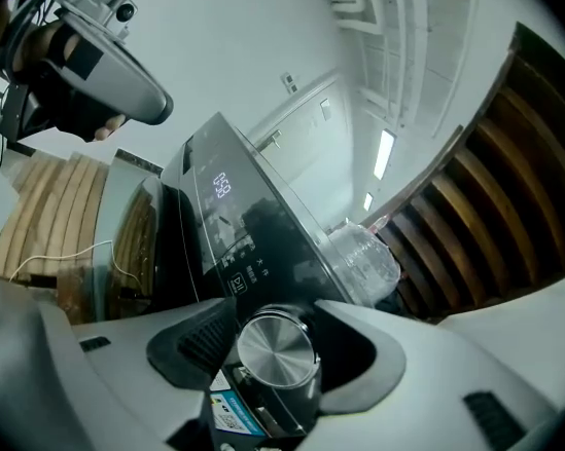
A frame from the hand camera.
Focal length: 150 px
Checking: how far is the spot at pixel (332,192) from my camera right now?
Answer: 346 cm
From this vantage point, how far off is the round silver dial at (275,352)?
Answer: 9 cm
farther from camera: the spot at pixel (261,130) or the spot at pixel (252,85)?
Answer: the spot at pixel (261,130)
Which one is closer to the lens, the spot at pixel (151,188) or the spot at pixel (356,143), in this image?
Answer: the spot at pixel (151,188)
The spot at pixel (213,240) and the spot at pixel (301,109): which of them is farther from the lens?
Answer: the spot at pixel (301,109)
